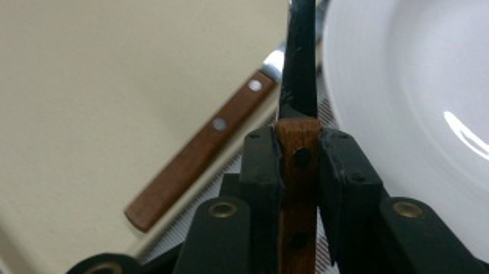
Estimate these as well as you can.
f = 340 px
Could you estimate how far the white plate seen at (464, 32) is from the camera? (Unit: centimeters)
18.3
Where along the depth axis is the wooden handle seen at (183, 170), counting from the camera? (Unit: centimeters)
16.3
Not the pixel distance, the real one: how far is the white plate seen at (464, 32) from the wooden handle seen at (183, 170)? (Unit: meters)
0.164
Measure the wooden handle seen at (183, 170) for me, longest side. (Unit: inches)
3.8
